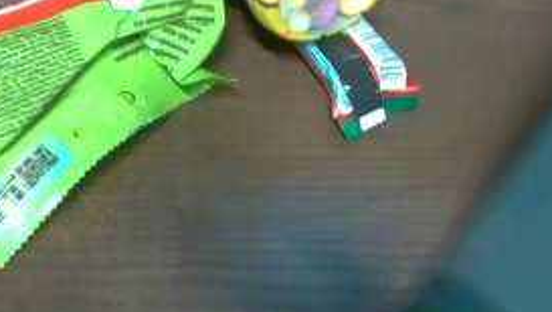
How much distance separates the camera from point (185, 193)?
0.244m

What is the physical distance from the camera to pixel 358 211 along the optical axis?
0.811 ft

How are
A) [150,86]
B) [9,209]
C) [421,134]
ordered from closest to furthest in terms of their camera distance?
[9,209], [150,86], [421,134]

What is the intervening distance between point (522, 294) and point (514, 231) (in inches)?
0.97

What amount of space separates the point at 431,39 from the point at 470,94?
3.4 cm

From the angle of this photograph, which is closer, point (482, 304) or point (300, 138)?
point (482, 304)

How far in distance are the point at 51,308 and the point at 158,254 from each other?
41 mm

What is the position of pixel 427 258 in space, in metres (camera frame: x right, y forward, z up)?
(0.052, 0.239, -0.036)

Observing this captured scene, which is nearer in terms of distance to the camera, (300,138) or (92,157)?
(92,157)

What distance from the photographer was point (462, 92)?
0.288 m

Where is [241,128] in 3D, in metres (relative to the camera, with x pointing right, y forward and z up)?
(-0.015, 0.265, 0.011)

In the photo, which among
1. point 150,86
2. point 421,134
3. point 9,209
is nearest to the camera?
point 9,209

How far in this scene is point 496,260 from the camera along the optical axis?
9.50 inches

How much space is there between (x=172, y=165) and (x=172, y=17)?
0.189ft

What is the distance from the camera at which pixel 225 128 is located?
264 millimetres

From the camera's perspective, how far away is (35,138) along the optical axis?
0.746 feet

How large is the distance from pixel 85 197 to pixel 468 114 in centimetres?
15.8

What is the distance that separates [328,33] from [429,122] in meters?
0.054

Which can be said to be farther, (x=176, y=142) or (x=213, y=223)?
(x=176, y=142)

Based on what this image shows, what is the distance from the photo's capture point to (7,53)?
23.2cm

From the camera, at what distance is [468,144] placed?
271mm

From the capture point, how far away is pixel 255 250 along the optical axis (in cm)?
23.3

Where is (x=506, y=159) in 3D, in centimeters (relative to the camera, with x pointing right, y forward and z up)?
(8.8, 26.9, -0.1)
